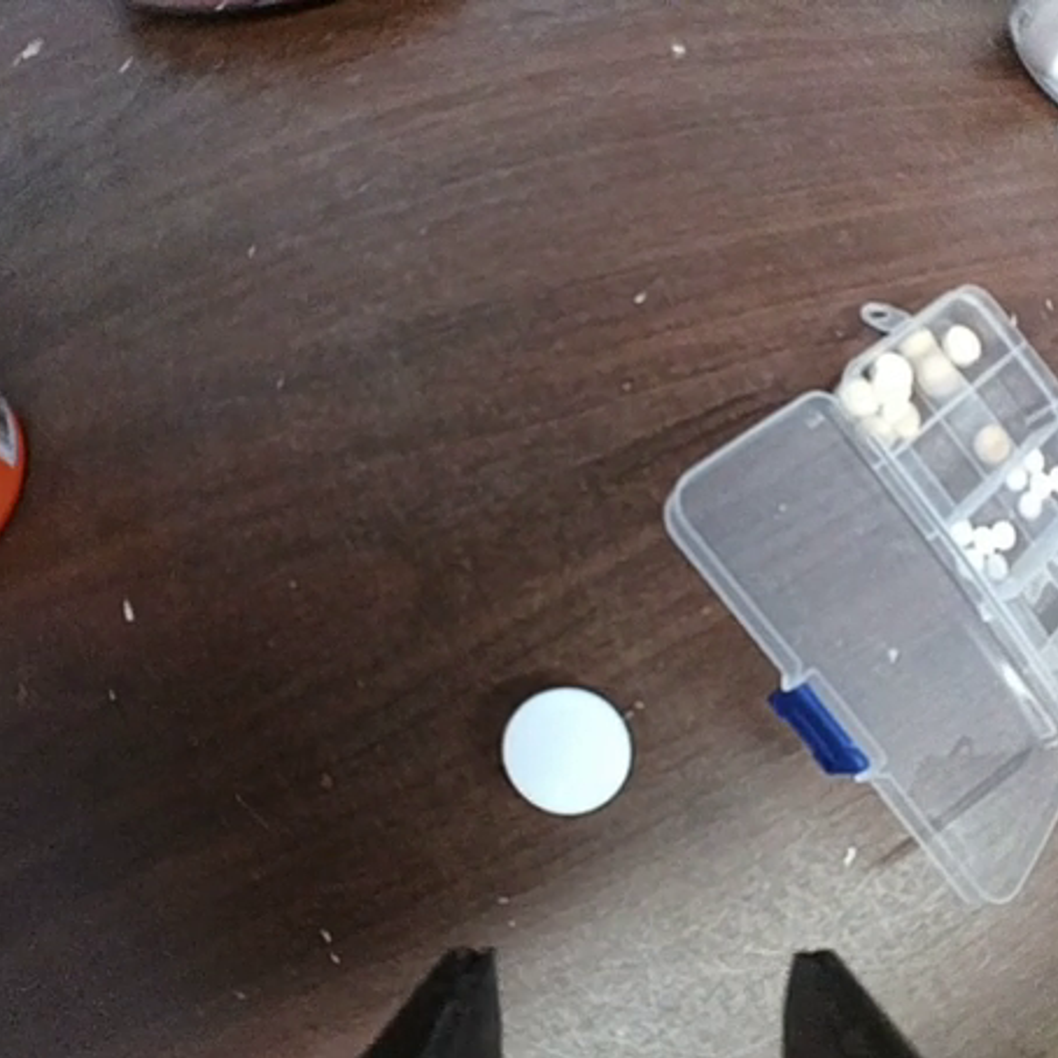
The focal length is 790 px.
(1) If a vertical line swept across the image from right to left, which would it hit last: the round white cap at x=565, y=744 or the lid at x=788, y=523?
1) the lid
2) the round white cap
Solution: 2
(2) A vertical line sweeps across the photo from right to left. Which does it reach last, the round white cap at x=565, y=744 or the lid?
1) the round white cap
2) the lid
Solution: 1
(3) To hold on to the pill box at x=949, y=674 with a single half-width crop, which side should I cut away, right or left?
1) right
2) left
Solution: 2
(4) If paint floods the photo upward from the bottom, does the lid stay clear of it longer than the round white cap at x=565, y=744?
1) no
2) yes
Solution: 2
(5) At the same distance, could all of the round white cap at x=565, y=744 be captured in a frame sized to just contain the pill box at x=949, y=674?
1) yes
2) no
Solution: 1
